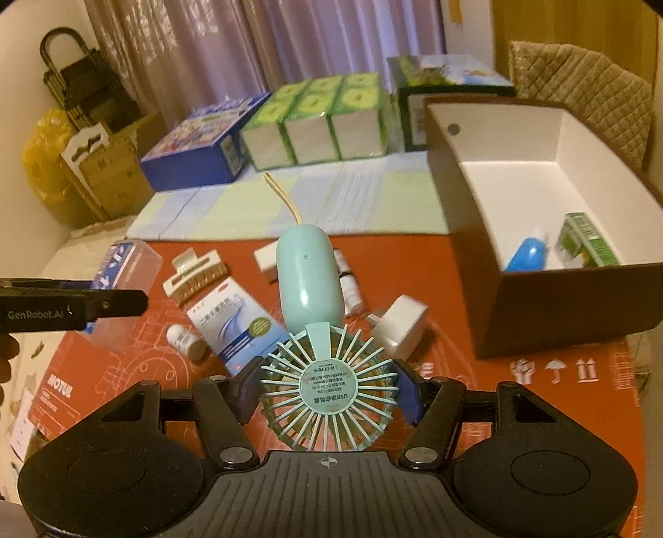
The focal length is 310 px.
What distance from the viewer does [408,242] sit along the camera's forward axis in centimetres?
37.6

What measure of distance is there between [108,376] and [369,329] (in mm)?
339

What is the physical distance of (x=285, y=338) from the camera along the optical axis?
0.27m

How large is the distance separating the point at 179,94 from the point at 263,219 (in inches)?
63.40

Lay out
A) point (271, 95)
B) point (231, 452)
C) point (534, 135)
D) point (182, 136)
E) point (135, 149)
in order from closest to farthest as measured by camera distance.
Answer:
point (231, 452) < point (534, 135) < point (182, 136) < point (271, 95) < point (135, 149)

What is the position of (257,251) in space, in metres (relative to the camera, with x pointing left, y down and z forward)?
(0.091, -0.022, 0.384)

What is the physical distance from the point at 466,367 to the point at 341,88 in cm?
54.9

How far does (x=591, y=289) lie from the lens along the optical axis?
171 millimetres

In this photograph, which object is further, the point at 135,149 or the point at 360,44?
the point at 360,44

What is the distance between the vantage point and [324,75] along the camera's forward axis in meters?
1.37

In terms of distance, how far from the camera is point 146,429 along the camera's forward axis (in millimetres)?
57

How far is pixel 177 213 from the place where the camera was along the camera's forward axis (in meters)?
0.54

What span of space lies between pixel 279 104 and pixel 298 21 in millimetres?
1023

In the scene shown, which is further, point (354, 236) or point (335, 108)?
point (335, 108)

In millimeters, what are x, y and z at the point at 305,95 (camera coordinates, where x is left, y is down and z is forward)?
(50, -351, 568)

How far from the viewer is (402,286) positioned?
0.33 metres

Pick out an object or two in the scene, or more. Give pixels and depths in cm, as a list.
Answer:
- small white bottle (186,341): 30.3 cm
- green carton (587,242): 24.6 cm
- white plug adapter (403,326): 24.4 cm
- mint handheld fan (317,309): 13.7 cm
- blue bottle (526,254): 29.2 cm
- blue-white carton (241,326): 28.7 cm

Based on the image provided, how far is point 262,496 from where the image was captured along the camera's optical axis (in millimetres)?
43
